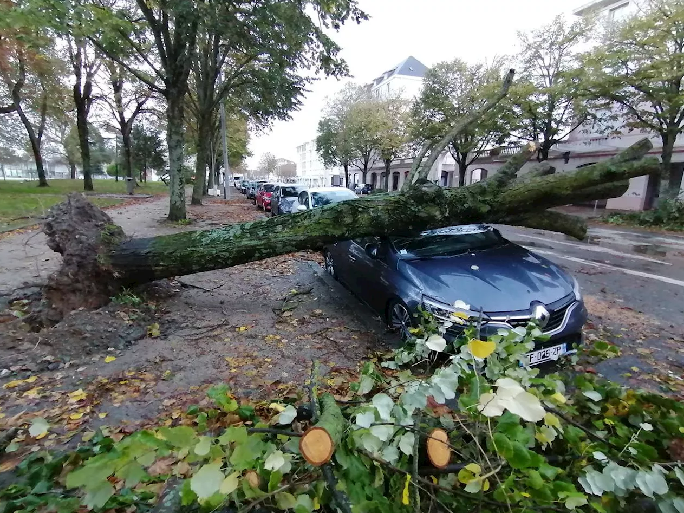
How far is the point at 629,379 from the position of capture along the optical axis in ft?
11.2

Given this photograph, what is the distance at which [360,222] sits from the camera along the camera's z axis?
426 cm

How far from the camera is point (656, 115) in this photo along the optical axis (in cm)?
1504

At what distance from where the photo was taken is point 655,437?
4.28 feet

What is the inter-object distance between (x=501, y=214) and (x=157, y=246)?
13.9ft

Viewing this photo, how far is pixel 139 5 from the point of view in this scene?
411 inches

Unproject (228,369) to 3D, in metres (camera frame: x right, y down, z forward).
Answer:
(-1.04, 1.03, 3.40)

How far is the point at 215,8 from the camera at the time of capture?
395 inches

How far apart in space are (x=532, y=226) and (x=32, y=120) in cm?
4076

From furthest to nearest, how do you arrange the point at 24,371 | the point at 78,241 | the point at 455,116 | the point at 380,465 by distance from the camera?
1. the point at 455,116
2. the point at 78,241
3. the point at 24,371
4. the point at 380,465

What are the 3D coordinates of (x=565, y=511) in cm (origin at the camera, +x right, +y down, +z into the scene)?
(65, 74, 108)

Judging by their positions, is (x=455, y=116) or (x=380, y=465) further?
(x=455, y=116)

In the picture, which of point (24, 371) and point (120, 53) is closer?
point (24, 371)

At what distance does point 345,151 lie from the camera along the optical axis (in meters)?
39.7

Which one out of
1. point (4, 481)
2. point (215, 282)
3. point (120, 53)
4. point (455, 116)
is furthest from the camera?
point (455, 116)

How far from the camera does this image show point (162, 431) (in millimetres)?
1043

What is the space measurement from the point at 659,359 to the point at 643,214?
15.2 metres

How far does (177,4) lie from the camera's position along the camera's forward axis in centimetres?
940

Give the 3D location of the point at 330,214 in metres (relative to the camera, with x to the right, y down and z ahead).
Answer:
(-0.14, -0.50, 4.36)

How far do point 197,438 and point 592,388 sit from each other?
158cm

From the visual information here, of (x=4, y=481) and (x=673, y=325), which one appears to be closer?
(x=4, y=481)

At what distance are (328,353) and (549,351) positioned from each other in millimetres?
2045

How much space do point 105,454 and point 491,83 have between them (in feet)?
81.7
